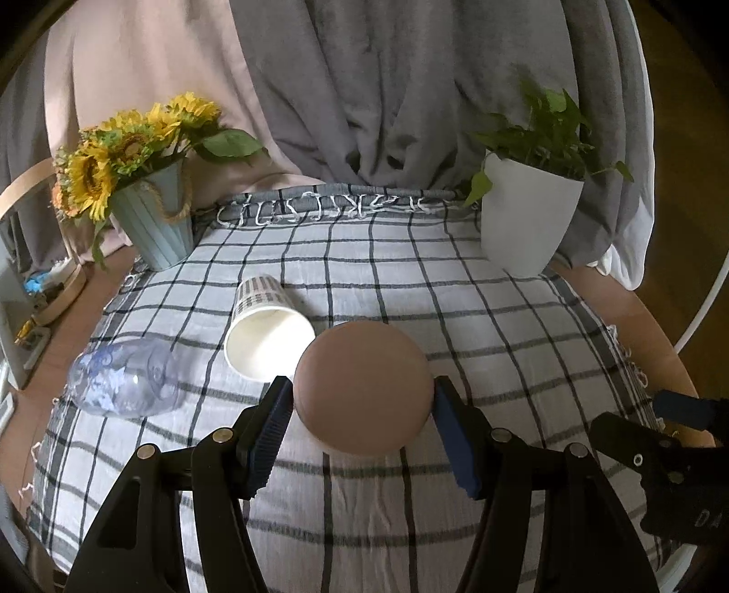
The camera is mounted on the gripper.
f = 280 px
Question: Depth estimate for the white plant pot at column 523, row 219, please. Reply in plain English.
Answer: 0.283 metres from the camera.

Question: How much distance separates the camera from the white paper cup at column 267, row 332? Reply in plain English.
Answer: Its depth is about 0.212 metres.

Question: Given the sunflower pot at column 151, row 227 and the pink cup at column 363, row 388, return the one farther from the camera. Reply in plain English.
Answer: The sunflower pot.

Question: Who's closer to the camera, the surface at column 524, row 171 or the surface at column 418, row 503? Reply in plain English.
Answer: Should be the surface at column 418, row 503.

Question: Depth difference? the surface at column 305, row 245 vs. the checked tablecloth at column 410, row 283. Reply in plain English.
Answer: My estimate is 0.069 metres.

